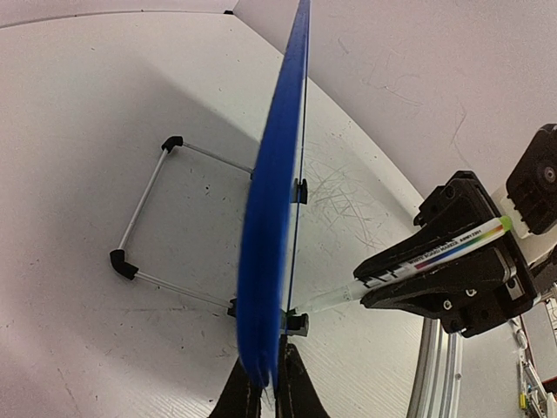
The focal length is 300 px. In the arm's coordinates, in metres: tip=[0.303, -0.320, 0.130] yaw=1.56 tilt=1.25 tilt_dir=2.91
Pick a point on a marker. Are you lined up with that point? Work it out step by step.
Marker: at (466, 243)
Where the gripper would land if it went straight down: (171, 383)
Error right in the picture: about 0.087 m
Error up in the picture: about 0.048 m
Picture right, in the arm's axes = (cos(yaw), sin(yaw)) = (cos(1.56), sin(1.56)) = (0.011, 1.000)
Picture up, in the arm's axes = (-sin(yaw), cos(yaw)) = (-1.000, 0.011)
Move = error right * picture right + error up * picture up = 0.087 * (0.011, 1.000) + 0.048 * (-1.000, 0.011) = (-0.047, 0.088) m
New position = tip + move = (0.303, -0.320) + (-0.047, 0.088) = (0.256, -0.232) m
Distance to move = sqrt((-0.047)^2 + 0.088^2) = 0.100 m
Lined up (within 0.02 m)? 0.100 >= 0.02, so no
